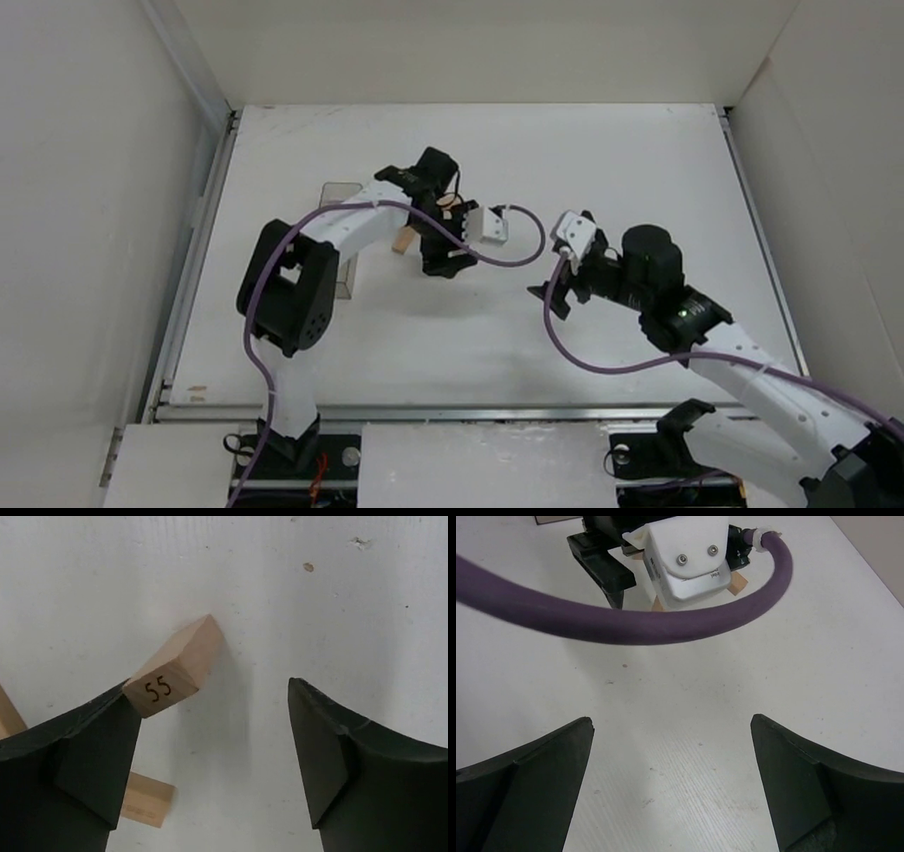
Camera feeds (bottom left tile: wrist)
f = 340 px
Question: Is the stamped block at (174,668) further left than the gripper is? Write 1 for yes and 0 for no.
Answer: 1

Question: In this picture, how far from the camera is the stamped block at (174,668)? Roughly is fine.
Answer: 5 inches

